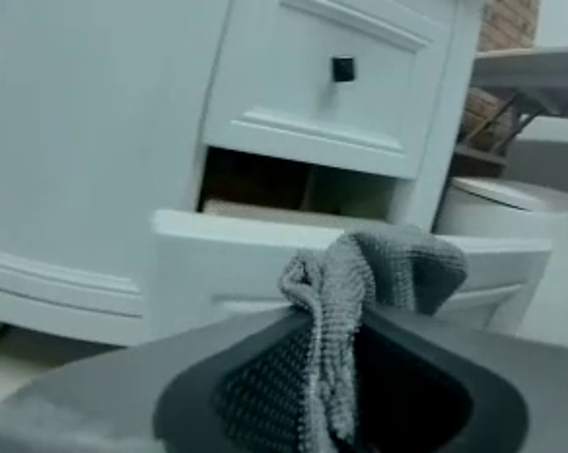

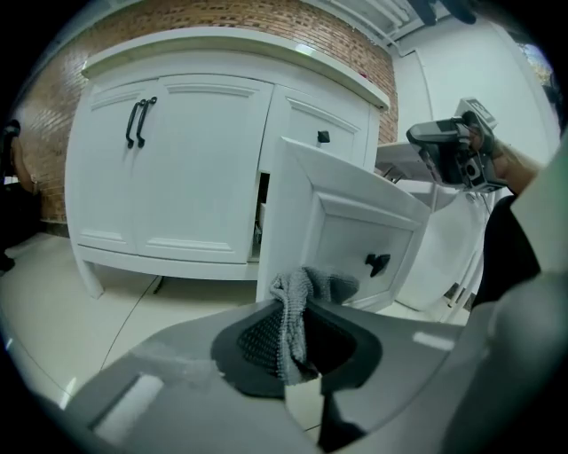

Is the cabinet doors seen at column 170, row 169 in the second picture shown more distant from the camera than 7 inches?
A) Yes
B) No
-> A
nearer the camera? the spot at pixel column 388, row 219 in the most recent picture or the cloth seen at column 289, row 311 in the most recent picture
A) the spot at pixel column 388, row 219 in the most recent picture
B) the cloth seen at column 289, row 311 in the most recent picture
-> B
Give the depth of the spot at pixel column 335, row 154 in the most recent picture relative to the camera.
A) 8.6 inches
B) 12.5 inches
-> B
